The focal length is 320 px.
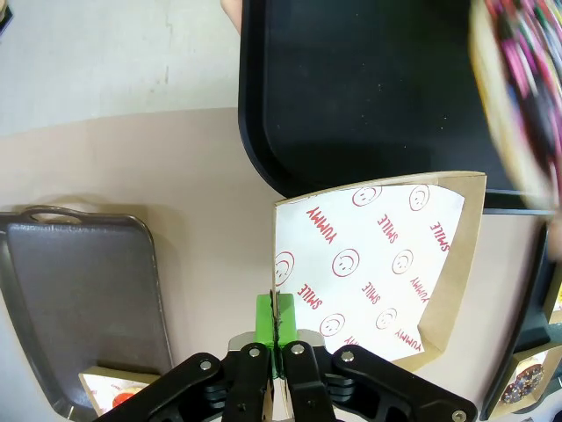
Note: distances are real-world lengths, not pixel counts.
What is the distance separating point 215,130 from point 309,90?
4.02 inches

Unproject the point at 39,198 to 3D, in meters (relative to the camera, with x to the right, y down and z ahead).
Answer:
(-0.313, -0.022, 0.327)

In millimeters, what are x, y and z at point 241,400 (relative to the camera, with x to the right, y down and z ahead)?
(-11, 53, 80)

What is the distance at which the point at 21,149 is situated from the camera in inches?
12.33

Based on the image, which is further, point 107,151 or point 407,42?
point 107,151

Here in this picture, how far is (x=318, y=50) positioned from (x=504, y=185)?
10.34 inches

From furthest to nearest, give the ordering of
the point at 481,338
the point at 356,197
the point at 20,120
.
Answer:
the point at 481,338 → the point at 20,120 → the point at 356,197

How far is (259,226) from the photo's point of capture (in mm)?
333

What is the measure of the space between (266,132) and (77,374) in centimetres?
46.7

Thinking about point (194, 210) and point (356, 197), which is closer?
point (356, 197)

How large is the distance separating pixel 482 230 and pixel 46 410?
0.82m

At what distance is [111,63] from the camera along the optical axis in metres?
0.29

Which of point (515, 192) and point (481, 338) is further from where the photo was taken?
point (481, 338)

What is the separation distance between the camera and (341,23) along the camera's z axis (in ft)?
0.89

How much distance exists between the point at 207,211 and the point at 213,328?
0.477 feet

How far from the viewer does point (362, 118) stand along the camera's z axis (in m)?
0.30

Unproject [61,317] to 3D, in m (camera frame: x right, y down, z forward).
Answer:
(-0.317, 0.147, 0.364)

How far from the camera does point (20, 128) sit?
12.08 inches

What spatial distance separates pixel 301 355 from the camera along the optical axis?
0.10m

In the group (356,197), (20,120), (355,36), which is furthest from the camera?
(20,120)

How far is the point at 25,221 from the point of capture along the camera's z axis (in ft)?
1.08

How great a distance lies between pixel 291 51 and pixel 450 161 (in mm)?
202

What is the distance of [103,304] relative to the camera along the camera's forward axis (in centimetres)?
35.6
